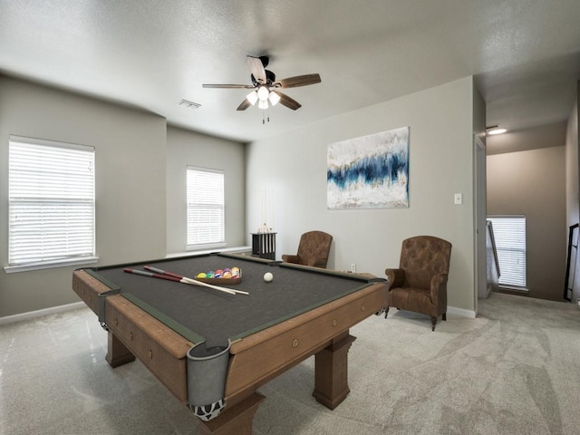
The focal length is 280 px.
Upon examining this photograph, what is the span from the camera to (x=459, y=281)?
3.32m

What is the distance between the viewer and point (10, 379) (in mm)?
2105

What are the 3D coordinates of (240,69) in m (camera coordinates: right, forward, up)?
(-0.53, 3.01, 1.58)

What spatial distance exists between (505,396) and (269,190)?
4.46 metres

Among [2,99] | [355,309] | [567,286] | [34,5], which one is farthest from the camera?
[567,286]

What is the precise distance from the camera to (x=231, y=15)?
2.21m

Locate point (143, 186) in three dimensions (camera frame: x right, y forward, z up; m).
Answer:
(-2.19, 4.24, 0.47)

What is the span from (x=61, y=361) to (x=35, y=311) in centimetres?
148

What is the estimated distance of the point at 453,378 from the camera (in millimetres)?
2051

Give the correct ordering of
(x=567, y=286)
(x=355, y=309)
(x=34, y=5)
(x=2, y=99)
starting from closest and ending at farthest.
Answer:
(x=355, y=309) < (x=34, y=5) < (x=2, y=99) < (x=567, y=286)

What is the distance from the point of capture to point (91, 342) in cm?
273

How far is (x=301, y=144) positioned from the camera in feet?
16.4

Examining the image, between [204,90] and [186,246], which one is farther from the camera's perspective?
[186,246]

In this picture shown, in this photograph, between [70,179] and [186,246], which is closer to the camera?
[70,179]

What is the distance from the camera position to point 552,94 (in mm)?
3686

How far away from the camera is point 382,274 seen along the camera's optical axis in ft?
12.8

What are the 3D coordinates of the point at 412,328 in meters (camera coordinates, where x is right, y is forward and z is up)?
(1.29, 2.96, -1.16)

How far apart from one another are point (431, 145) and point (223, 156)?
385 centimetres

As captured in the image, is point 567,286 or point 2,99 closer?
point 2,99

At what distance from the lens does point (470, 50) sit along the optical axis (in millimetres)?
2684

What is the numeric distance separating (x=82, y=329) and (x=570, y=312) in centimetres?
559

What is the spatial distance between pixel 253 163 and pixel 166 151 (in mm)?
1805

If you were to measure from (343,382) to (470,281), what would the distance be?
2262 mm
